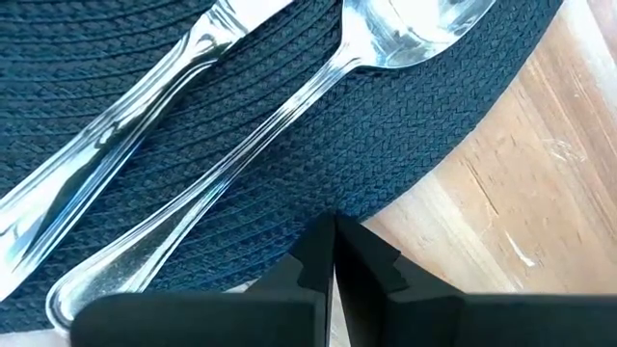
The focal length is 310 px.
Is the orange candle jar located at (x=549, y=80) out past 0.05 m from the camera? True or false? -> not in this picture
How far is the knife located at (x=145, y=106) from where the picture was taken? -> 0.093 m
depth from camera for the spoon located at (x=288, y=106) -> 0.101 m
